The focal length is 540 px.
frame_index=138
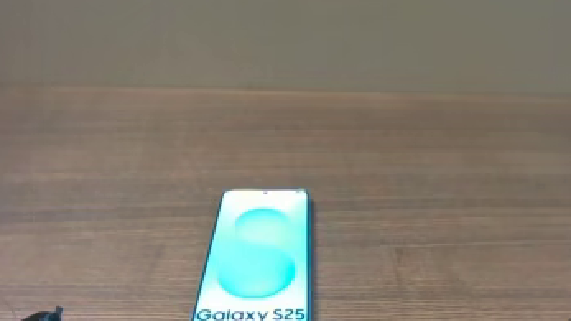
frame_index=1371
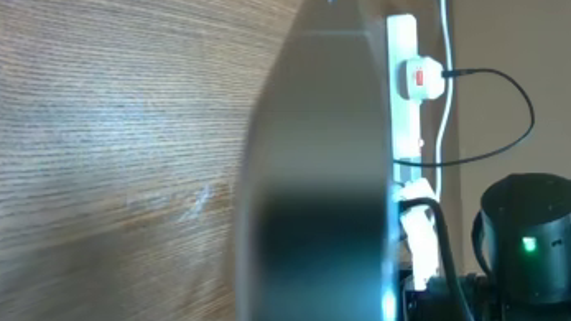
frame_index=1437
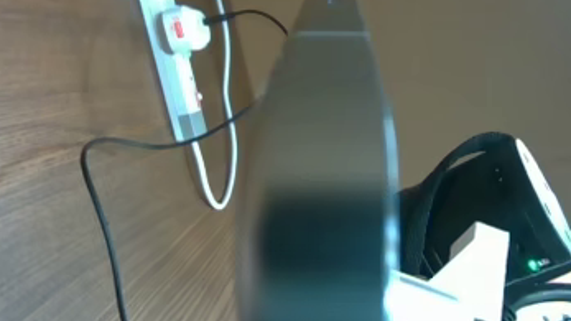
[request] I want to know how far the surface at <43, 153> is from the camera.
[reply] 394 mm
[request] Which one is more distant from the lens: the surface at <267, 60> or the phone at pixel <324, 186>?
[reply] the surface at <267, 60>
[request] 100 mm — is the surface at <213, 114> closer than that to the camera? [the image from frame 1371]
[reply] no
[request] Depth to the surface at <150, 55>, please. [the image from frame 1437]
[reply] 608 mm
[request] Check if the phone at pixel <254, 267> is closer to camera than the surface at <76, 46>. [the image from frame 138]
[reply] yes
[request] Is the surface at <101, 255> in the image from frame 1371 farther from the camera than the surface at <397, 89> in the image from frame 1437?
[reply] no
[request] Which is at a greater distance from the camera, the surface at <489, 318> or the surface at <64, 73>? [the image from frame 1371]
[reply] the surface at <489, 318>
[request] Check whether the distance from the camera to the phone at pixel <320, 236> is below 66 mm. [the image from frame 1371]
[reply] yes
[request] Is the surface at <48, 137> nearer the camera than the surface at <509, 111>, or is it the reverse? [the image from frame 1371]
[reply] the surface at <48, 137>
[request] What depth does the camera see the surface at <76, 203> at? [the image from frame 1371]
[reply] 246 mm
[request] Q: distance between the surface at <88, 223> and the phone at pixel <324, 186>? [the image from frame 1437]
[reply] 412 mm
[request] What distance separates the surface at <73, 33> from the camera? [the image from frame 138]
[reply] 600 mm
